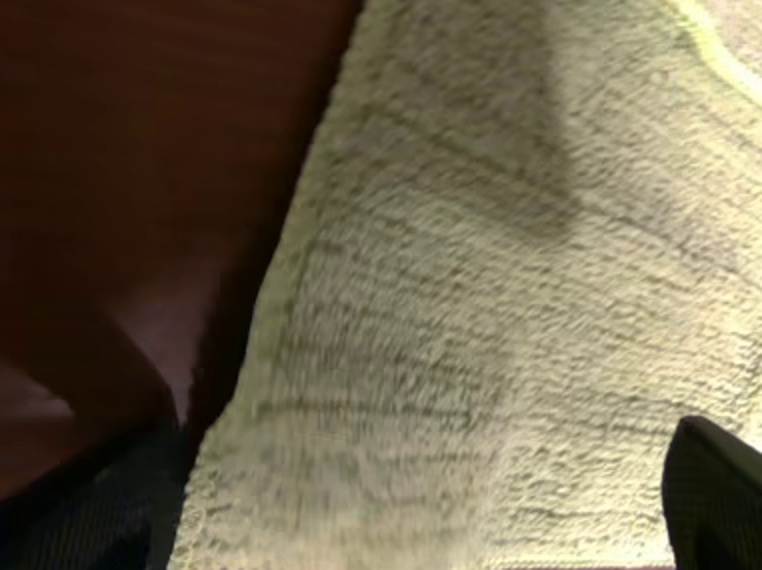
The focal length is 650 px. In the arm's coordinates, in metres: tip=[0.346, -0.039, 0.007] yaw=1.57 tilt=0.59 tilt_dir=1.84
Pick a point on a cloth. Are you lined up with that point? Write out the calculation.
Cloth: pixel (673, 205)
Spot straight below the gripper: (348, 384)
Gap right in the picture ~ 0.080 m
Gap up in the picture ~ 0.021 m
Picture right, in the arm's axes = (cos(yaw), sin(yaw)) = (cos(1.57), sin(1.57)) = (0.001, 1.000)
Picture up, in the arm's axes = (-sin(yaw), cos(yaw)) = (-1.000, 0.001)
Move = gap right * picture right + gap up * picture up = 0.080 * (0.001, 1.000) + 0.021 * (-1.000, 0.001) = (-0.021, 0.080) m
Goal = tip + move = (0.346, -0.039) + (-0.021, 0.080) = (0.325, 0.041) m
Length of the move = sqrt((-0.021)**2 + 0.080**2) = 0.083 m
Lined up (within 0.02 m)? 0.083 >= 0.02, so no
